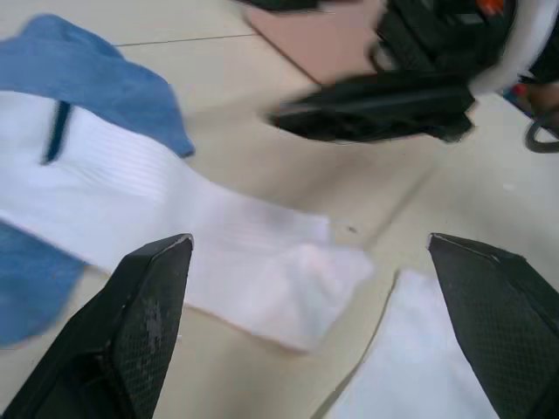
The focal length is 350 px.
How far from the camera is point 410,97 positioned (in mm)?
119

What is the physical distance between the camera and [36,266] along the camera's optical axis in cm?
15.2

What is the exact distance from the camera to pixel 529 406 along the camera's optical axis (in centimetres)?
6.1

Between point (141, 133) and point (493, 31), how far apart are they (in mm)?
185

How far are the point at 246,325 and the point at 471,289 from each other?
0.400 ft

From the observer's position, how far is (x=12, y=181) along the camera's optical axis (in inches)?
6.40

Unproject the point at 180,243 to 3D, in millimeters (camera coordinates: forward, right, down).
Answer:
(92, -27, 9)

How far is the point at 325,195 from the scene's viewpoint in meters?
0.260

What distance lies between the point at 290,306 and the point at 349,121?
0.374 feet

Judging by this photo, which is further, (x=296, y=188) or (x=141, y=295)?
(x=296, y=188)

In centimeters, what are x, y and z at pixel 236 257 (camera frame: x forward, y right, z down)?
(19.9, -2.5, 2.8)

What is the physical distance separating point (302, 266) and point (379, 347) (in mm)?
64

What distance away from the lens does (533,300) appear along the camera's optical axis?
6.2 cm

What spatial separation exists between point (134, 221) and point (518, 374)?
0.584 ft

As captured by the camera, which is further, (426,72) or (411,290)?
(411,290)

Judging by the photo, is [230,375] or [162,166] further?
[162,166]

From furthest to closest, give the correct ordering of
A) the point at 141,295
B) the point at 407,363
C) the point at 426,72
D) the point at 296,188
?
the point at 296,188, the point at 407,363, the point at 426,72, the point at 141,295

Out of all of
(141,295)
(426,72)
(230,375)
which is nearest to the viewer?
(141,295)

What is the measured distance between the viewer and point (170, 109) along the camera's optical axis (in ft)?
0.752

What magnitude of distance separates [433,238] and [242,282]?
11.6cm

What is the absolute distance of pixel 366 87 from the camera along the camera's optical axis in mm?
116

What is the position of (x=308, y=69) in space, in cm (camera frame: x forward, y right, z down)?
(34.8, 2.9, -14.3)

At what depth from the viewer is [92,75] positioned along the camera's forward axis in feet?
0.687
